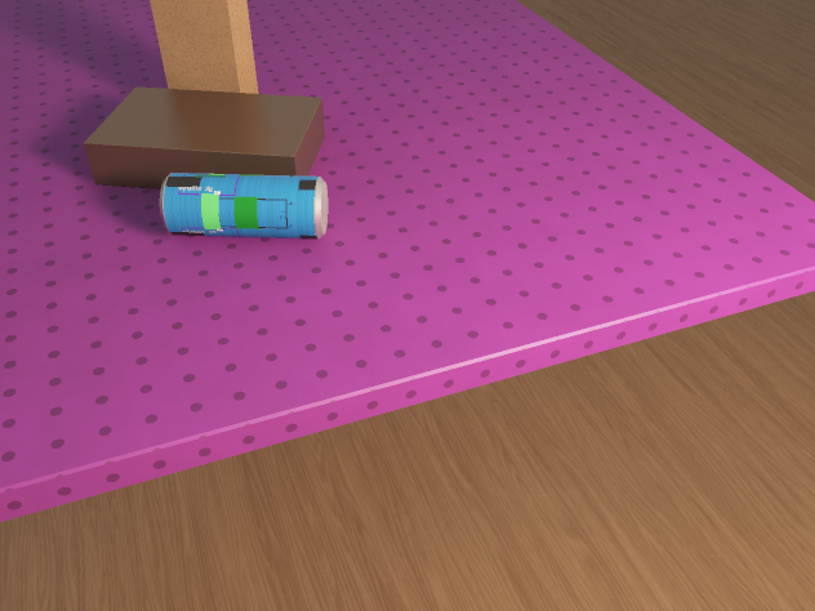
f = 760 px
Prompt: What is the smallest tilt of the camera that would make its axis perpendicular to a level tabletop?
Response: 50 deg

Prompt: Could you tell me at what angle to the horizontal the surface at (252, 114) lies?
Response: 0 deg

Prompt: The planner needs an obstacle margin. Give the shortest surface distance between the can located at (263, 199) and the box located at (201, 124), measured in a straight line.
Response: 2.8 centimeters

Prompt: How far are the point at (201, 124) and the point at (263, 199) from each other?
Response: 15.4 centimeters

